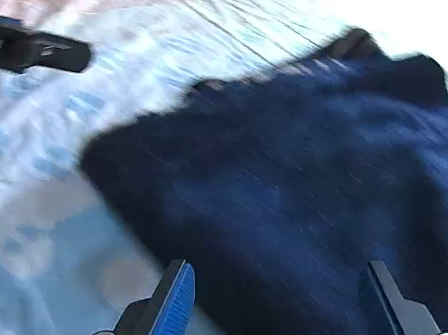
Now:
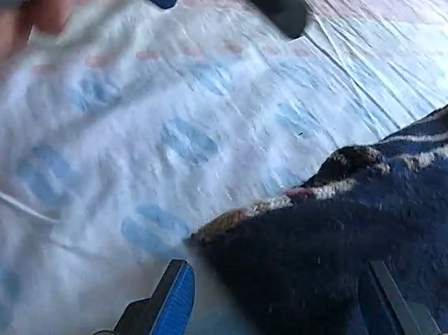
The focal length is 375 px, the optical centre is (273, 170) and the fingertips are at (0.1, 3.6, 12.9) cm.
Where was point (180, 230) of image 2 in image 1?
[72, 158]
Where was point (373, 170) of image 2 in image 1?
[207, 90]
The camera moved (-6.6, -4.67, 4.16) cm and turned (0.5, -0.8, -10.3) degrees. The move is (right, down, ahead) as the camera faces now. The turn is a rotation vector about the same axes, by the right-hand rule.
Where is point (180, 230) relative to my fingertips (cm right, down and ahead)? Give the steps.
Same point in image 1: (72, 158)
Lens distortion: too large to triangulate
Depth ≈ 13.7 cm
Right of the camera = (x - centre x) * depth / focal length = (180 - 273) * 13.7 / 375 = -3.4 cm
Down from the camera = (y - centre y) * depth / focal length = (230 - 170) * 13.7 / 375 = 2.2 cm
From the fingertips = (right, down, depth) - fingertips = (-3.4, 2.2, 13.7) - (0.1, 3.6, 12.9) = (-3.5, -1.4, 0.8) cm
Is that point where the fingertips would close? maybe
